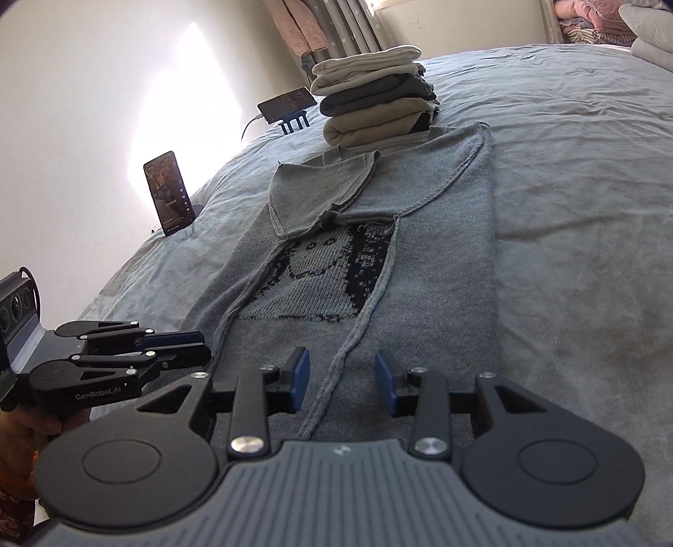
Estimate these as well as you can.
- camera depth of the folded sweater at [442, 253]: 220 mm.
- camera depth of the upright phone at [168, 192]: 538 mm.
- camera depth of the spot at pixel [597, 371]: 116 mm.
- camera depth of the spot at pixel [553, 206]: 211 mm.
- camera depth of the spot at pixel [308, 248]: 305 mm.
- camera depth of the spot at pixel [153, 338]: 214 mm.
